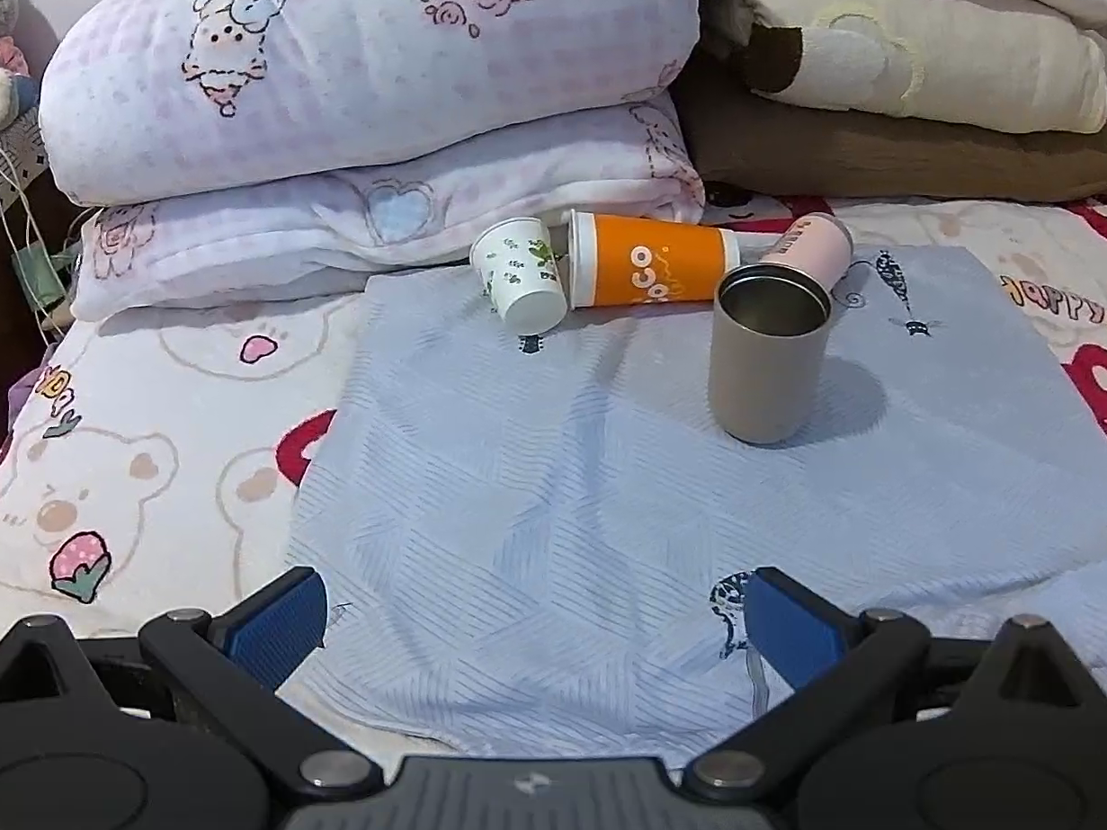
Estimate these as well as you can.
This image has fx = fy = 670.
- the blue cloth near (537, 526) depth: 41.9 centimetres
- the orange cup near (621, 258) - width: 6.6 centimetres
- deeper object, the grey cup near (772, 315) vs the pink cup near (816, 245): the pink cup
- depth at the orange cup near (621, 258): 50.2 centimetres
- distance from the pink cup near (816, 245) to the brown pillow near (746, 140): 19.6 centimetres
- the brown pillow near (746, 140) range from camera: 62.6 centimetres
